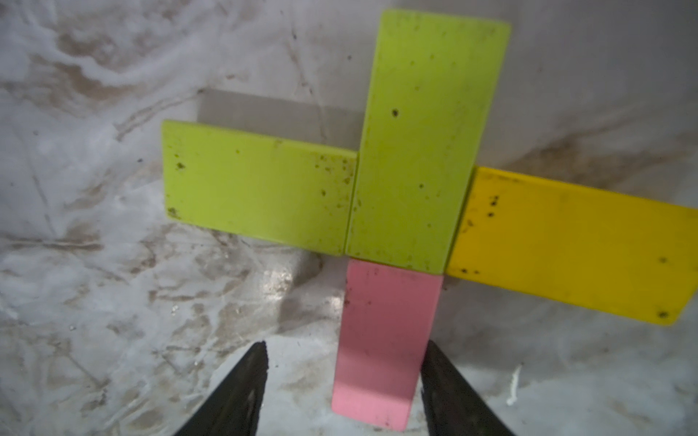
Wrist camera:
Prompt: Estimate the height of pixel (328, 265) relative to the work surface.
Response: It's 0 millimeters up.

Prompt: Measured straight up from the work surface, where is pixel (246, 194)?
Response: Its height is 15 millimeters.

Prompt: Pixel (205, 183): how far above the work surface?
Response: Its height is 15 millimeters.

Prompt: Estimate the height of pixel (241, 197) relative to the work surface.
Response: Its height is 15 millimeters.

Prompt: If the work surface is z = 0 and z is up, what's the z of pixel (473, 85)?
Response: It's 15 millimeters up.

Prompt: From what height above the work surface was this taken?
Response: It's 82 millimeters up.

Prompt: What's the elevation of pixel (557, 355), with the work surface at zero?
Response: Its height is 0 millimeters.

